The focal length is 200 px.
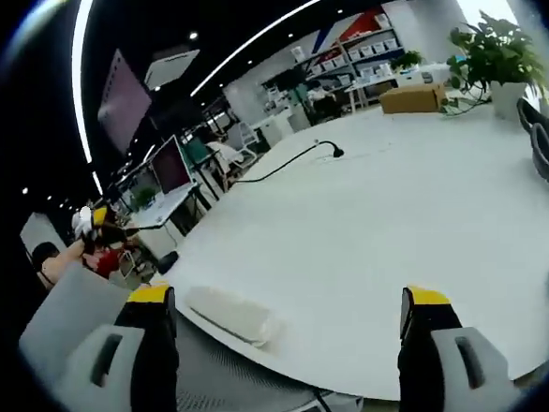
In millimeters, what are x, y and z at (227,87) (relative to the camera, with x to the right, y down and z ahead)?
(-1409, -3439, 4914)

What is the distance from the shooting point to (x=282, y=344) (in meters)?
0.220

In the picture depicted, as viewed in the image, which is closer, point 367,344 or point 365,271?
point 367,344

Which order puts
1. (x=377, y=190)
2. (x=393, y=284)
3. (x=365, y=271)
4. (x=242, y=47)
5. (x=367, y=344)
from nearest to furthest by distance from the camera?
1. (x=367, y=344)
2. (x=393, y=284)
3. (x=365, y=271)
4. (x=377, y=190)
5. (x=242, y=47)

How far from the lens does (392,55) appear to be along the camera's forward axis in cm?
305.1

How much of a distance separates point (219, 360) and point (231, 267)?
213 millimetres

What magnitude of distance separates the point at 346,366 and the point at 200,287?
0.360 m

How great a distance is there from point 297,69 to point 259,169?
4.577m

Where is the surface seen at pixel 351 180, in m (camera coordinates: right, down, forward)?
(0.190, -0.064, 0.460)

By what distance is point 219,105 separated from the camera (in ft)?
16.830

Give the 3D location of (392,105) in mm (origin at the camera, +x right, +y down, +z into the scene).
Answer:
(515, -446, 680)

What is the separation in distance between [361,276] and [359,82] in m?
3.364

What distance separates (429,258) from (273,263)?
27.2cm

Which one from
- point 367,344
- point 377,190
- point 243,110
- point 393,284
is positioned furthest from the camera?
point 243,110

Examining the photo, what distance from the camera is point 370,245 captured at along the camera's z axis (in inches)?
11.09

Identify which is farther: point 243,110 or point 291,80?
point 243,110

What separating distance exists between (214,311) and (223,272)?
3.96 inches

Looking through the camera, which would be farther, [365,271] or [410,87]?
[410,87]

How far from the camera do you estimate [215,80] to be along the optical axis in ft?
16.026

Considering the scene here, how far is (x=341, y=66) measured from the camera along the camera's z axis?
375.8 centimetres

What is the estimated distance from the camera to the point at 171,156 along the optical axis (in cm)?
83.6

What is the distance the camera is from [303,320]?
0.238m

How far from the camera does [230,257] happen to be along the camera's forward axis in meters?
0.455
